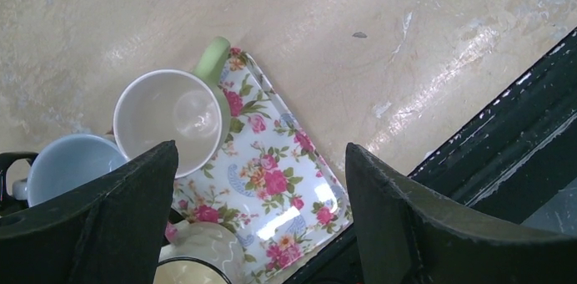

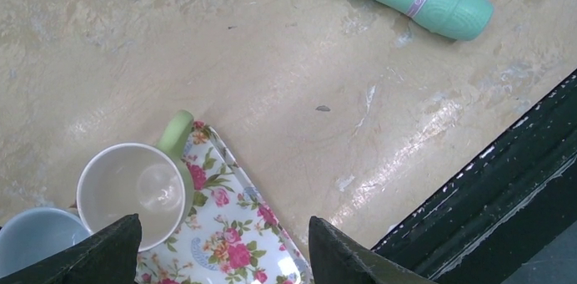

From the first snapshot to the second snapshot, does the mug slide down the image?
yes
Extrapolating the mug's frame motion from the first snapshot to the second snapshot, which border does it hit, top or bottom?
bottom
